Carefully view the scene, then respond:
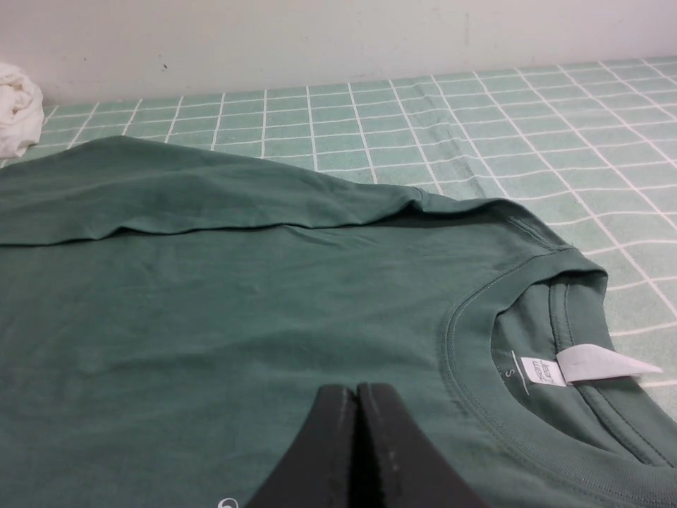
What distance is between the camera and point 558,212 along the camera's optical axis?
1.527 ft

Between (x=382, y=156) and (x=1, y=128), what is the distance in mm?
393

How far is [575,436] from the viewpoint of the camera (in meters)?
0.29

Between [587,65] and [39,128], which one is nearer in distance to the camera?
[39,128]

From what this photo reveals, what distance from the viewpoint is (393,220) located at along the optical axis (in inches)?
18.64

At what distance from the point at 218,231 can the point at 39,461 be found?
213 mm

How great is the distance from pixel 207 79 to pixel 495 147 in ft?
1.16

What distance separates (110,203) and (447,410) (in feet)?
1.05

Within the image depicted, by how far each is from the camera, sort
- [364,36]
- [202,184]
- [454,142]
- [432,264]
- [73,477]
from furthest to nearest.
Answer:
1. [364,36]
2. [454,142]
3. [202,184]
4. [432,264]
5. [73,477]

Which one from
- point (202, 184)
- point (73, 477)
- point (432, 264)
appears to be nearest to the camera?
point (73, 477)

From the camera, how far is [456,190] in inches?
19.94

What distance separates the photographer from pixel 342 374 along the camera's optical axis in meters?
0.34

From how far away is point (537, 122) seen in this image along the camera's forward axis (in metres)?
0.61

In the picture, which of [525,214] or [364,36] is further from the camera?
[364,36]

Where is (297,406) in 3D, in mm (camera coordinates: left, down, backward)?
(21, 77, -320)

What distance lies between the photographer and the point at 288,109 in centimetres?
68.7

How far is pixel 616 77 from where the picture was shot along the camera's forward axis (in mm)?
706

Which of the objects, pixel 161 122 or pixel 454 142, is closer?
pixel 454 142

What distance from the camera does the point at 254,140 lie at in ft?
2.03

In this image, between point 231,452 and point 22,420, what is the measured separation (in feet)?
0.37

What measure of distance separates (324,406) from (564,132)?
1.789ft

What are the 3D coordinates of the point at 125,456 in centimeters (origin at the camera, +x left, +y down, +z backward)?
(10.0, 9.5, -30.0)

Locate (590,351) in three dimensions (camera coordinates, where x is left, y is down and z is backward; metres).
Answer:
(-0.131, 0.051, -0.333)
